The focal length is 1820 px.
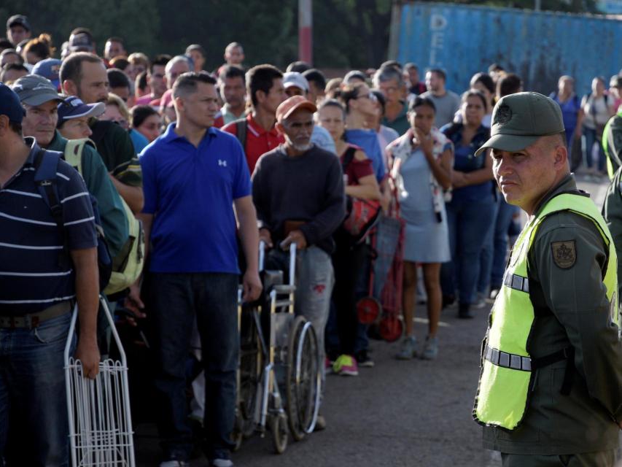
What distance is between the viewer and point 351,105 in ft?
51.5

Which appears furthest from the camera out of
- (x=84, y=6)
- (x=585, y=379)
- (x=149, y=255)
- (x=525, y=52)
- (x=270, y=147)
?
(x=84, y=6)

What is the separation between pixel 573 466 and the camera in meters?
5.54

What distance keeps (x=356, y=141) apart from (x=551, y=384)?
9.66m

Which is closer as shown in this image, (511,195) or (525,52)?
(511,195)

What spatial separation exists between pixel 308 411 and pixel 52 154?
4.40 metres

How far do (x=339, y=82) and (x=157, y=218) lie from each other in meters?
10.2

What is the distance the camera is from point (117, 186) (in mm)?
9370

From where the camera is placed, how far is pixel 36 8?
5962 centimetres

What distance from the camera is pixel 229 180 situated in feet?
33.5

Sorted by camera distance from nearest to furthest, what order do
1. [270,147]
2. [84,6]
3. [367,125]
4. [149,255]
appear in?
[149,255], [270,147], [367,125], [84,6]

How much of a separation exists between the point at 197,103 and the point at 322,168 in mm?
1833

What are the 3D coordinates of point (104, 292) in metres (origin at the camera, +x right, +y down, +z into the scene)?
(-0.99, 0.28, 8.74)

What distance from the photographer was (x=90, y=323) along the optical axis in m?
7.55

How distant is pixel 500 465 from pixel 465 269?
7211 millimetres

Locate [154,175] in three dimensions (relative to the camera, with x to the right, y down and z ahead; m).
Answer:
(-0.87, -0.32, 10.17)

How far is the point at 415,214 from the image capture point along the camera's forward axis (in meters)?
15.4

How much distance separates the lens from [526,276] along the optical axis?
558 cm

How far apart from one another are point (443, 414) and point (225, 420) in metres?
2.42

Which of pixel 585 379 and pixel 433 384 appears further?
pixel 433 384

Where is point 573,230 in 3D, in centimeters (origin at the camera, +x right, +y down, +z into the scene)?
(79, -1, 549)

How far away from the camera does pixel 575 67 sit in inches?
1781
